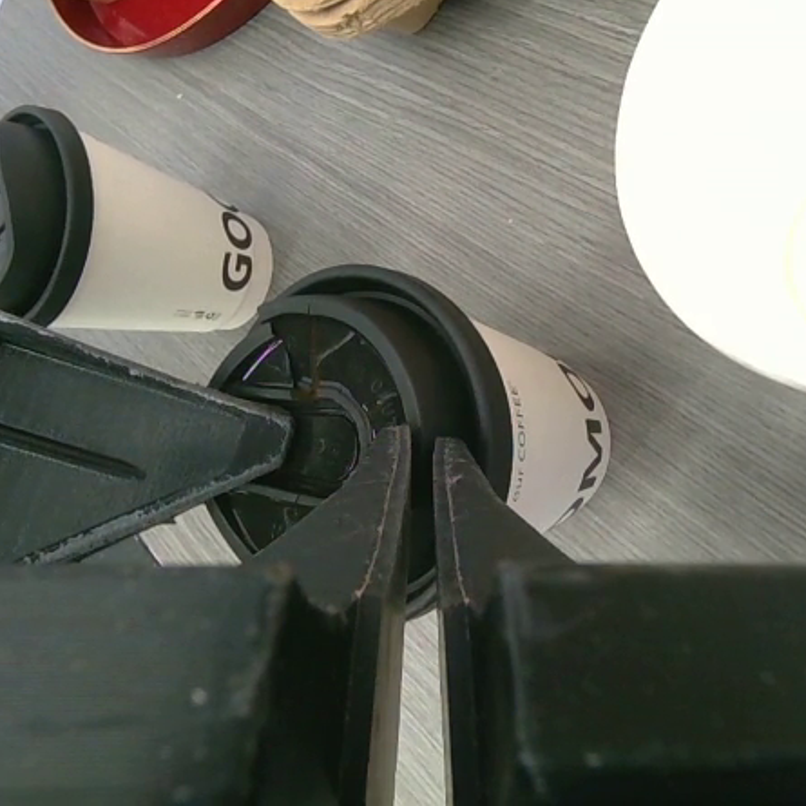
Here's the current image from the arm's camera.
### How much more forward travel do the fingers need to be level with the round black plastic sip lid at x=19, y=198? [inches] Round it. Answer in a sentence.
Along where the gripper points, the separation between its tips and the round black plastic sip lid at x=19, y=198 is 5 in.

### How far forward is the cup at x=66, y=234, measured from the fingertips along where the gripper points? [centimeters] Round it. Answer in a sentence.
Looking down the gripper's axis, the fingertips are behind the cup at x=66, y=234 by 12 cm.

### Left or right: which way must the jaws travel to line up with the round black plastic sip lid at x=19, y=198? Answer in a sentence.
To bring the tool in line with the round black plastic sip lid at x=19, y=198, nudge it left.

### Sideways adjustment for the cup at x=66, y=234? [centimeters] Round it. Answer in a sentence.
The left-right offset of the cup at x=66, y=234 with respect to the end effector is 13 cm left.

